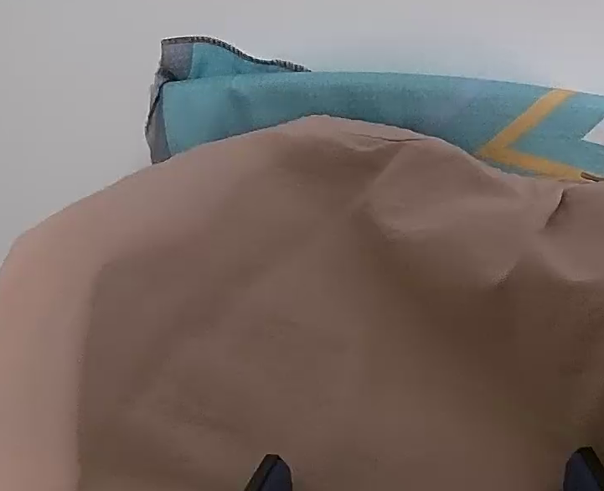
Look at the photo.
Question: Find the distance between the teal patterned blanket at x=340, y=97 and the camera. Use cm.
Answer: 26.4cm

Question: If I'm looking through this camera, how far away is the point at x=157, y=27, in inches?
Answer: 10.8in

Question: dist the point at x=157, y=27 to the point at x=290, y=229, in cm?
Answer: 17.7cm

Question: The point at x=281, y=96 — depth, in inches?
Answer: 10.6in

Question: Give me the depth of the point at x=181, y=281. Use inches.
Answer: 6.7in

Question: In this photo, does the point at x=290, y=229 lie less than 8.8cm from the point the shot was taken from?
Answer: no

